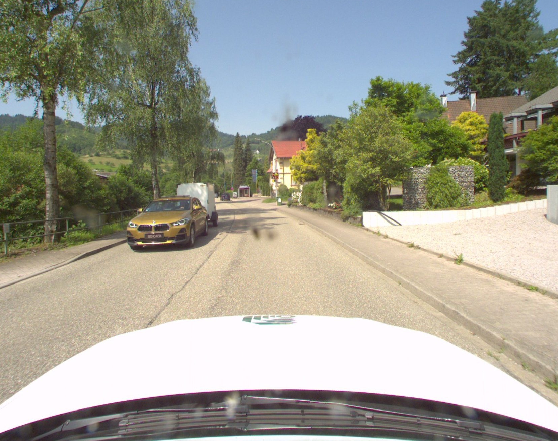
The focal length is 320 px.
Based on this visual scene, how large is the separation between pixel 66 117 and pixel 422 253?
973cm

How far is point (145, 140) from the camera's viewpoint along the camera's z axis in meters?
19.8

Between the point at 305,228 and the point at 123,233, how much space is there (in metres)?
7.47

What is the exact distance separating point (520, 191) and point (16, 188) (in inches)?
1060

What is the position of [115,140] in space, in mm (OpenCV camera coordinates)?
(-9755, -4712, 18571)

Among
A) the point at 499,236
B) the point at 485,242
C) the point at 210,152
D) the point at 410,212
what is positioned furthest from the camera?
the point at 210,152

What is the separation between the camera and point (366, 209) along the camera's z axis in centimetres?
1374

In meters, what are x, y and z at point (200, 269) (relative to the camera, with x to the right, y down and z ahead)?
(-1.63, 0.98, 6.70)

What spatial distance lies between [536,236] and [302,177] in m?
19.4

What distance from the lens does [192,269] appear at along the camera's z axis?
21.7 ft

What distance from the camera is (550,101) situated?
73.7ft

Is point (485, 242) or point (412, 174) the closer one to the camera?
point (485, 242)

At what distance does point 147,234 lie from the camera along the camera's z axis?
30.1 feet

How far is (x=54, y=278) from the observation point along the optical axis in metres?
6.36

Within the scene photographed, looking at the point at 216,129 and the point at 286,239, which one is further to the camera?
the point at 216,129

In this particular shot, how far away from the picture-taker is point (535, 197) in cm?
1232

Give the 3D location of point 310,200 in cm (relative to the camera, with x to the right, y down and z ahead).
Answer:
(221, -144, 2330)

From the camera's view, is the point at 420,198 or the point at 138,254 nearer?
the point at 138,254

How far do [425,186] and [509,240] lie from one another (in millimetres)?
5237

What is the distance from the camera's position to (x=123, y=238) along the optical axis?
11599mm

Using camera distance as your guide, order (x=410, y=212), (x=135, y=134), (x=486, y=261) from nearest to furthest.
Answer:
(x=486, y=261) < (x=410, y=212) < (x=135, y=134)

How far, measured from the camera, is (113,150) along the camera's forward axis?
18722 mm

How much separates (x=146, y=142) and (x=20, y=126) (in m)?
10.7
